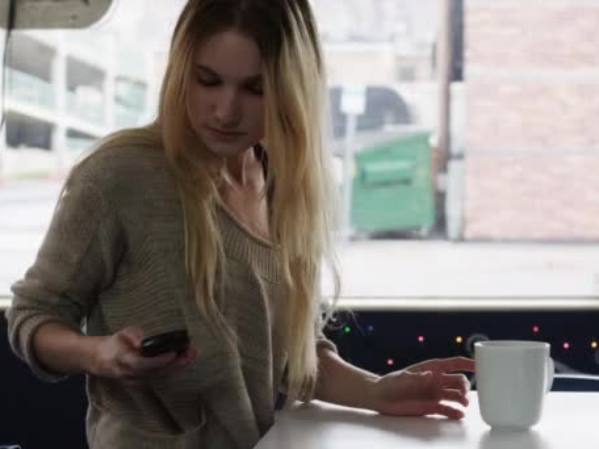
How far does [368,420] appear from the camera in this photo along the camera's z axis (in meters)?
1.56

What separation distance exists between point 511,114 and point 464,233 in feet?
1.27

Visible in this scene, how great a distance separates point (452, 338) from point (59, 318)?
199 cm

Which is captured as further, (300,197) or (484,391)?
(300,197)

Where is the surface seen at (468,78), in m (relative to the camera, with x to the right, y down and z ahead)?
(0.51, -0.45, 3.40)

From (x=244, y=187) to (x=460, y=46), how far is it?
5.86ft

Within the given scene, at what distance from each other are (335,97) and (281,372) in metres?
1.81

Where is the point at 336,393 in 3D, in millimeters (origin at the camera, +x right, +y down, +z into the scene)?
(57, 256, 1701)

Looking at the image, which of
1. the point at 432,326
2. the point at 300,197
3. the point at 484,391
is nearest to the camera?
the point at 484,391

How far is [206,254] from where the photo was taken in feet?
4.99

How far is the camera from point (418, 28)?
3.38m

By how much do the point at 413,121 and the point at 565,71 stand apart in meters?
0.48

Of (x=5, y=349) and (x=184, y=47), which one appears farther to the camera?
(x=5, y=349)

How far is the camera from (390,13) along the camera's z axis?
11.1 ft

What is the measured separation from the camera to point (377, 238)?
3.43 metres

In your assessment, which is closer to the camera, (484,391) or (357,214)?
(484,391)

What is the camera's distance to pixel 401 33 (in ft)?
11.1

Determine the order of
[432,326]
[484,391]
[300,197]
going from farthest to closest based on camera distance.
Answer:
1. [432,326]
2. [300,197]
3. [484,391]

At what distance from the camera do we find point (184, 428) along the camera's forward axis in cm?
156

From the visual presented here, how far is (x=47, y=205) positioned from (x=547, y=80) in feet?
5.13

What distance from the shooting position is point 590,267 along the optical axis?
11.0 feet

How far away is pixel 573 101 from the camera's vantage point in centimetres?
338

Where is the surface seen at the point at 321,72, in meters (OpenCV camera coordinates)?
(0.03, -0.24, 1.74)
